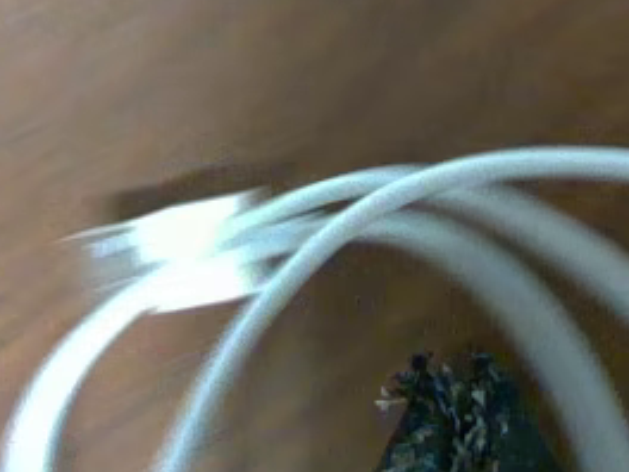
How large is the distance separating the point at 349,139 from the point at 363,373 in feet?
0.105

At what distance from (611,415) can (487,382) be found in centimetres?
1.7

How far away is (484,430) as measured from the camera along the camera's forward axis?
0.084 metres

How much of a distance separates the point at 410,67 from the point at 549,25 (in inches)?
0.76

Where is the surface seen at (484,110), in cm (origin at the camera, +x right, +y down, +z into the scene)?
(2.3, -1.6, 10.0)

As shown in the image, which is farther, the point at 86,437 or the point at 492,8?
the point at 86,437

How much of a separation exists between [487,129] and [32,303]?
0.074m

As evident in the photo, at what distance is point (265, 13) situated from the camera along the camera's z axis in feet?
0.360

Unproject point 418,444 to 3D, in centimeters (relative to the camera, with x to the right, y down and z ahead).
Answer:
(1.1, 2.2, 8.3)

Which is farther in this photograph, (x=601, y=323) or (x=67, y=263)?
(x=67, y=263)

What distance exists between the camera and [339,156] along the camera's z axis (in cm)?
10.7

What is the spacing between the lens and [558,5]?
0.095m

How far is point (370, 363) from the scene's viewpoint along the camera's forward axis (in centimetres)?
10.8

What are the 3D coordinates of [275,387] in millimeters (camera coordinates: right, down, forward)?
(-5, 21, 113)

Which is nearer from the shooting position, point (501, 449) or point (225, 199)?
point (501, 449)

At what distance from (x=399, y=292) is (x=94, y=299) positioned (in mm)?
47

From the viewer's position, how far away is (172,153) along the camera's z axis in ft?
0.383

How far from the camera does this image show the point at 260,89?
0.111 meters

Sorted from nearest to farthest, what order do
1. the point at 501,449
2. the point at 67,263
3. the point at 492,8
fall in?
the point at 501,449 → the point at 492,8 → the point at 67,263

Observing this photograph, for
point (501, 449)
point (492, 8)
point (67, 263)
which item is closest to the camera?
point (501, 449)

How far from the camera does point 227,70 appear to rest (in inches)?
4.43

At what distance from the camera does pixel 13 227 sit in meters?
0.128
